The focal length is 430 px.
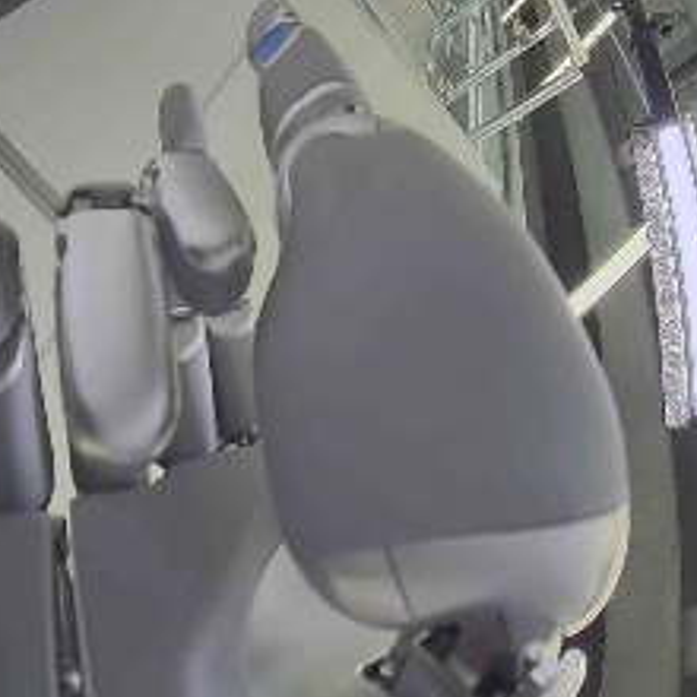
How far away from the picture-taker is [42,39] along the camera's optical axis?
747 mm

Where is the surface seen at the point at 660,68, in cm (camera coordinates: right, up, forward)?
(50.6, 30.3, 51.1)

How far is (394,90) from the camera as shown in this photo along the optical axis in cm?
114.9

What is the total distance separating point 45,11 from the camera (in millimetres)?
725

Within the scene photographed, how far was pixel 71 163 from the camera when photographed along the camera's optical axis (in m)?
0.877

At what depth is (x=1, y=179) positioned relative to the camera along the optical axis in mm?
791

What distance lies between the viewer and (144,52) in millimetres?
866

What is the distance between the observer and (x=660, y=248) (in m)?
0.529

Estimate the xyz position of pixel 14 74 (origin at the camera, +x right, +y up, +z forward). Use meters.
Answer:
(-0.834, 0.495, 0.744)

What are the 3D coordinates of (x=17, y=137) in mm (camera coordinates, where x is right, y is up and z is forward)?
(-826, 371, 794)

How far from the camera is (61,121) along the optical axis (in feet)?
2.741

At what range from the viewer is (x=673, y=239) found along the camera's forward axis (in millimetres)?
511
